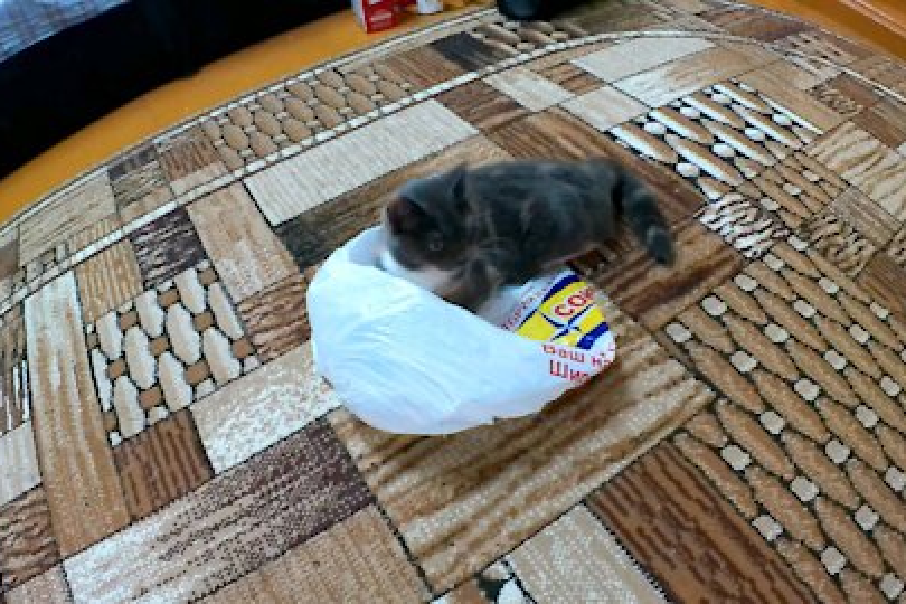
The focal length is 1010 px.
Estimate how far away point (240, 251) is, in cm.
128.9
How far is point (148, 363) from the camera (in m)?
1.18
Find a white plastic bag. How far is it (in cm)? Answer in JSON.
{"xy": [448, 345], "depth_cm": 100.7}
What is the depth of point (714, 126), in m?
1.39
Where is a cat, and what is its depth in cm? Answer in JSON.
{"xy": [513, 224], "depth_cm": 117.1}
